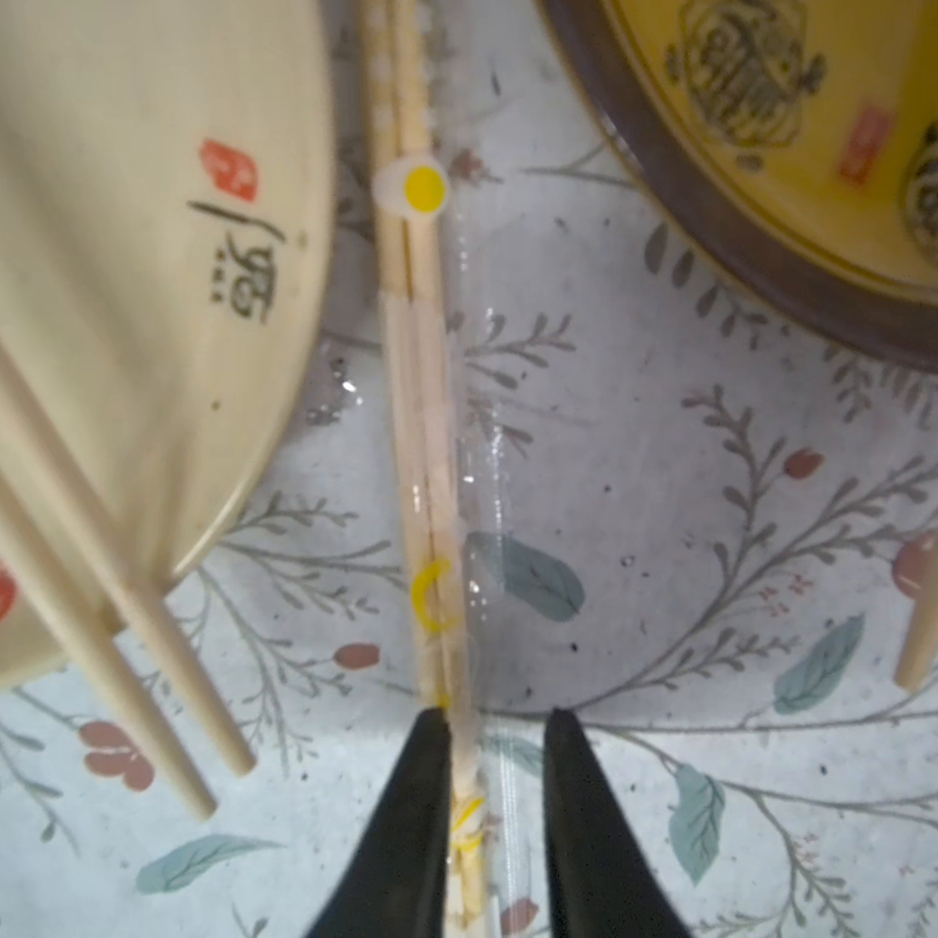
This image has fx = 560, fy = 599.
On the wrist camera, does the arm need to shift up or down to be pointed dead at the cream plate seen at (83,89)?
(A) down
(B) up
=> (B) up
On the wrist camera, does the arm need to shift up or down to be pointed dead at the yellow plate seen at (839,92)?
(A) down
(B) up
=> (B) up
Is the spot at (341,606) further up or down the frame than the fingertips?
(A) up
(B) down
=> (A) up
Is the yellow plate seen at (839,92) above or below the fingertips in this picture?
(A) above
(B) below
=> (A) above
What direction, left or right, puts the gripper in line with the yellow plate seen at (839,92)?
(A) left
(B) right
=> (B) right
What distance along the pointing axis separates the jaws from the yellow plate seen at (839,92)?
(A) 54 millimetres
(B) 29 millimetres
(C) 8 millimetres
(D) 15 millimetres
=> (B) 29 millimetres
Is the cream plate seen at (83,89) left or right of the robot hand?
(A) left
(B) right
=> (A) left
